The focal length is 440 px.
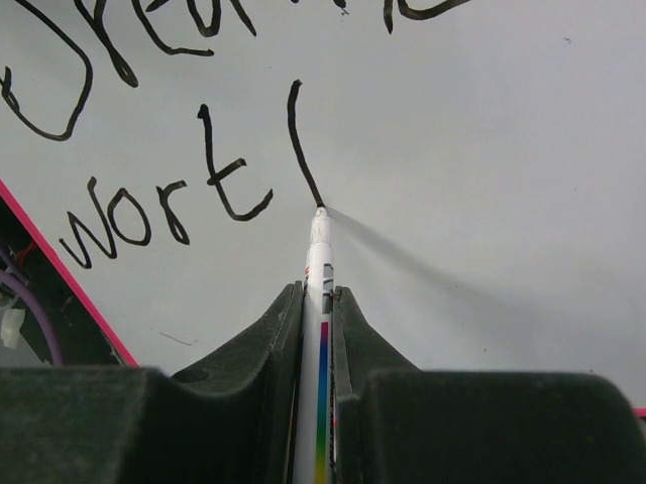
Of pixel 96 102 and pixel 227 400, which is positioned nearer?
pixel 227 400

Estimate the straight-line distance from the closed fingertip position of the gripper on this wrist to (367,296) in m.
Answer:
0.066

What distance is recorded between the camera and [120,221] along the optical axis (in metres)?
0.211

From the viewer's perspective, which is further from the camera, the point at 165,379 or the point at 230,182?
the point at 230,182

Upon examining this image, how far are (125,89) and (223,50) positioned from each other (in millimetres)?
45

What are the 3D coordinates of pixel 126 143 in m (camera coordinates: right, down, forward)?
(-0.083, -0.042, 0.186)

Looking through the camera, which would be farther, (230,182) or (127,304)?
(127,304)

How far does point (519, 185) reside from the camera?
166 millimetres

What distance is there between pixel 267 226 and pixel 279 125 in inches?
1.89

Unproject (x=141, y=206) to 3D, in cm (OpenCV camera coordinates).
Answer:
(-8.4, -1.7, 20.4)

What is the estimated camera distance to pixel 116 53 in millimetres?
165

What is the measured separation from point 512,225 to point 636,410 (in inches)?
5.43

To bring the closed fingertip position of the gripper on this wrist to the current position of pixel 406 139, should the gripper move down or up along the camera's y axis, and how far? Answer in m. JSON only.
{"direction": "up", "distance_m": 0.057}

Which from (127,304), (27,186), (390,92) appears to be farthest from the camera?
(127,304)

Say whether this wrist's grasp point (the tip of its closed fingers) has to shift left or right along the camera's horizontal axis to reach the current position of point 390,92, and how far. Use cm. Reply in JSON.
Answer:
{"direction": "right", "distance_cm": 2.5}

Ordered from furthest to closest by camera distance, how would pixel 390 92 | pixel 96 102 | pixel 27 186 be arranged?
pixel 27 186 > pixel 96 102 > pixel 390 92

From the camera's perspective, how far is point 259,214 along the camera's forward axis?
19.5 centimetres

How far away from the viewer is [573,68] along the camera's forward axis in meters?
0.140

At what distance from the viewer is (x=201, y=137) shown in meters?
0.179

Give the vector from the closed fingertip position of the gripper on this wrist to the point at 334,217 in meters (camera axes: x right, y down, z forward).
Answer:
(0.006, -0.029, 0.040)

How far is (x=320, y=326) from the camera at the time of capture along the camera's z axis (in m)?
0.126

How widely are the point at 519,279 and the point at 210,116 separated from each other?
14.8 cm

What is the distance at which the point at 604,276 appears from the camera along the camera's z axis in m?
0.182

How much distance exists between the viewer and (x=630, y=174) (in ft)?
0.513

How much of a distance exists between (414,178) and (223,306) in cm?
12.1

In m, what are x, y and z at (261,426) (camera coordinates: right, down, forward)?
(-0.009, 0.028, 0.068)

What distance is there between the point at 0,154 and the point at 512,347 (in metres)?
0.257
